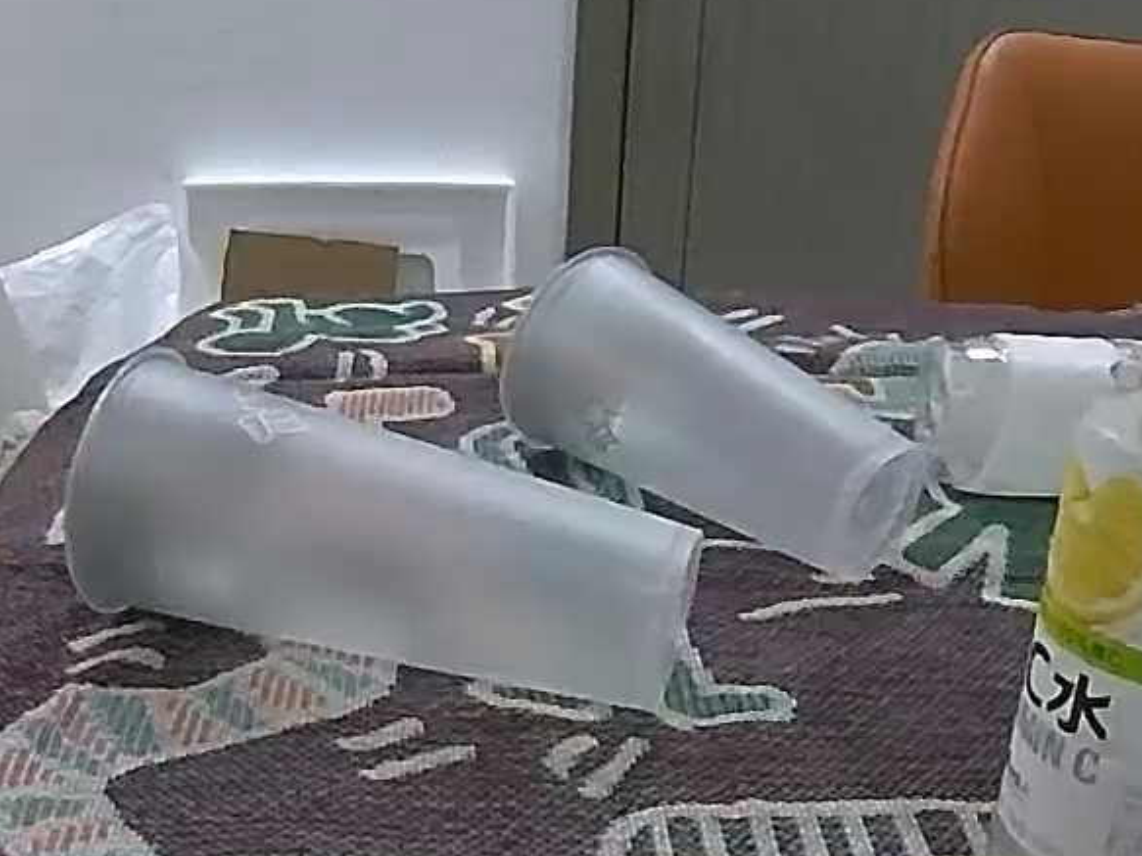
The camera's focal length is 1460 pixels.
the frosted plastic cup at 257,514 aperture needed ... 65 millimeters
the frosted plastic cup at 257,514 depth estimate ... 413 millimeters
